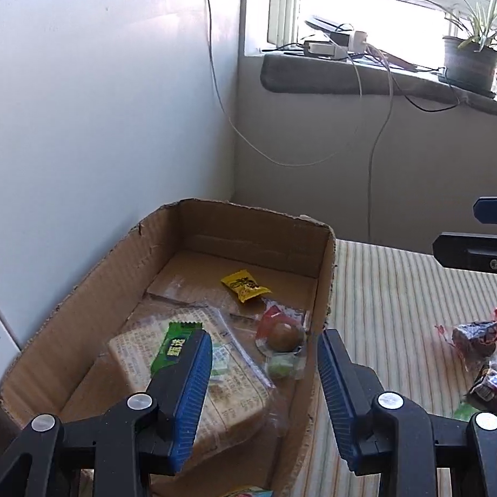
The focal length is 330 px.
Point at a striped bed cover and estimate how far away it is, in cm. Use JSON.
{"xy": [389, 300], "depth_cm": 31.5}
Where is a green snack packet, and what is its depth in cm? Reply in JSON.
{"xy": [176, 331], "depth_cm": 21.1}
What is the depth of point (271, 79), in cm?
60.4
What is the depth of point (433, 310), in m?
0.303
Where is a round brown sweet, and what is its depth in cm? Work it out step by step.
Position in the image: (284, 336)
Edges: (267, 336), (303, 336)
Apparent size = 303 - 267 = 36 px
Real size ≈ 2.9 cm
Distance from the camera = focal length × real size / apparent size = 330 × 2.9 / 36 = 26.6 cm
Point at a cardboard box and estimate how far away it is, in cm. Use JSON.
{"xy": [179, 251], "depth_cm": 34.9}
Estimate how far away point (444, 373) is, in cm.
24.2
